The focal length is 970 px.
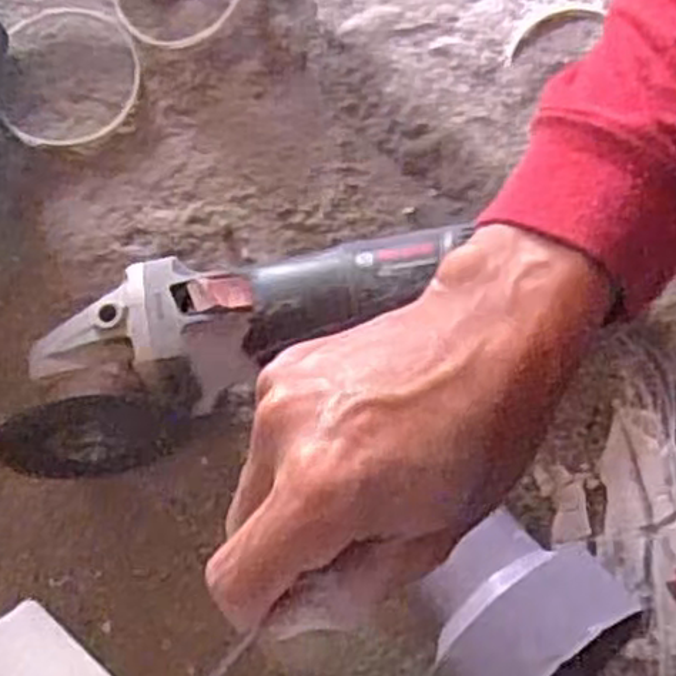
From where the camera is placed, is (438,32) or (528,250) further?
(438,32)

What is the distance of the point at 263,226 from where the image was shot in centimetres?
55.2

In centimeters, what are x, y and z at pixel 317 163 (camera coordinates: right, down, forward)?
(-1.2, -10.2, 56.1)

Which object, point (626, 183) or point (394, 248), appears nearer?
point (626, 183)

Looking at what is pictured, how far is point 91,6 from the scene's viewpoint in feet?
1.951

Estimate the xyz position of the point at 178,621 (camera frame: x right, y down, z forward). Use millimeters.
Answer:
(-81, 143, 497)

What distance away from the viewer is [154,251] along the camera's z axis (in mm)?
552

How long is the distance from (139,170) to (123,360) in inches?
5.90

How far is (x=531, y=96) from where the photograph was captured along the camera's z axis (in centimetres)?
53.7

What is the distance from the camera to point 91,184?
0.562 meters

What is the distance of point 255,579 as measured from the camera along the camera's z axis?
0.275 m

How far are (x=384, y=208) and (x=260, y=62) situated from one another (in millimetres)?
123

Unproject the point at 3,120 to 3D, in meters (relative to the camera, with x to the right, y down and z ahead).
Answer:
(-0.195, -0.127, 0.560)

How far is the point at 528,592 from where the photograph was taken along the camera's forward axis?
16.22 inches

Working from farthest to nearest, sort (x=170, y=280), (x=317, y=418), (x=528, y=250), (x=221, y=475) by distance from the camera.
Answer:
(x=221, y=475) > (x=170, y=280) > (x=528, y=250) > (x=317, y=418)

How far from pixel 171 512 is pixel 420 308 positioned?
0.255 m

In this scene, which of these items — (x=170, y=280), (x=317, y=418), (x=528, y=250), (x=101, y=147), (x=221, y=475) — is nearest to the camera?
(x=317, y=418)

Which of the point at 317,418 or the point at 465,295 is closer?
the point at 317,418

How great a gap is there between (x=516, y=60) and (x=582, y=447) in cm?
21.6

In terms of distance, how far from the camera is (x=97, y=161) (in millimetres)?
569

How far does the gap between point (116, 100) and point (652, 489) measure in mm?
378

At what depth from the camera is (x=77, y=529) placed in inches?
20.11

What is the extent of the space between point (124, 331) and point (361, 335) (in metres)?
0.191
